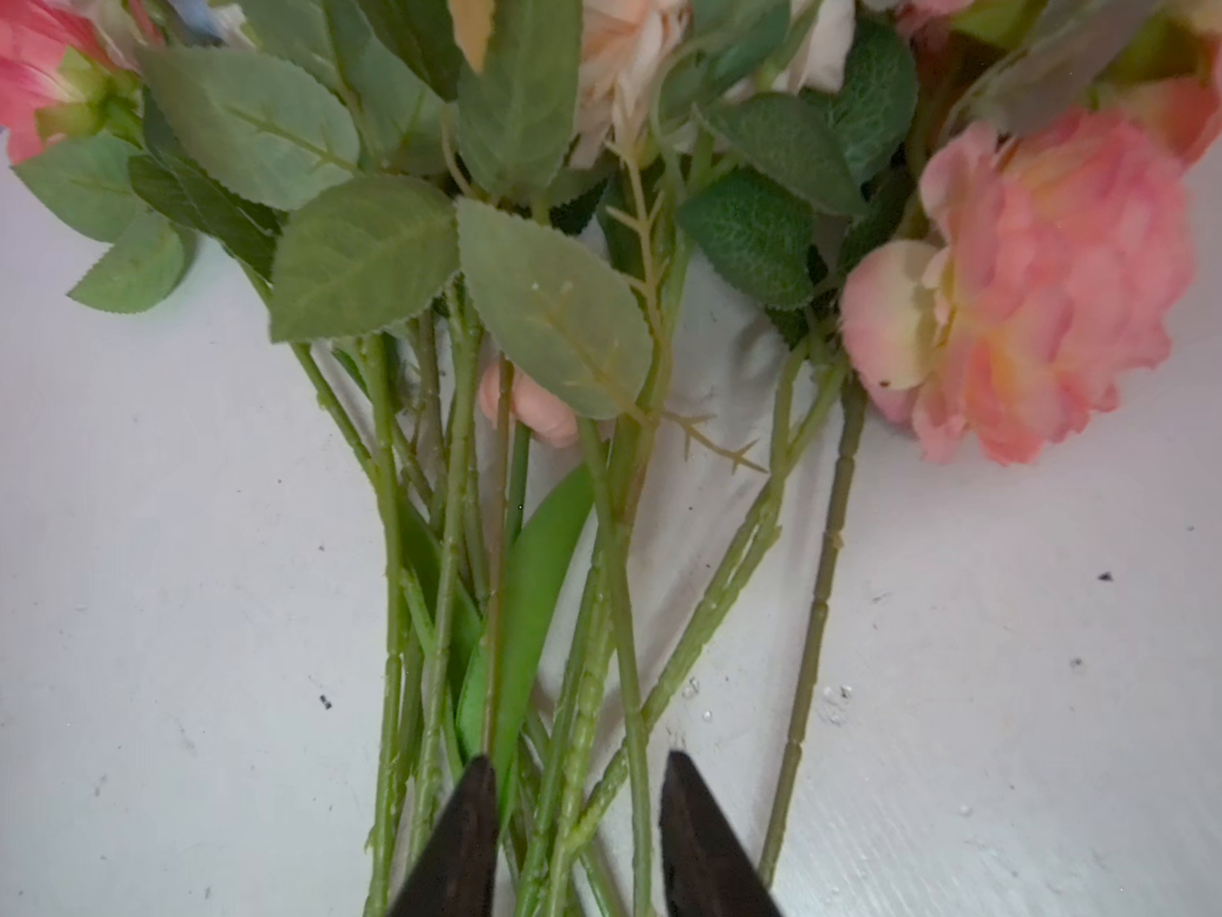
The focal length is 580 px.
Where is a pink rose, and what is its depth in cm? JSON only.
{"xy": [997, 326], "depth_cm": 11.7}
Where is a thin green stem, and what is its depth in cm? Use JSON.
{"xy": [384, 829], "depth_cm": 18.1}
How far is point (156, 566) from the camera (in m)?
0.23
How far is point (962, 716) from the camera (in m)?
0.15
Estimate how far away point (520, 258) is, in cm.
12.1
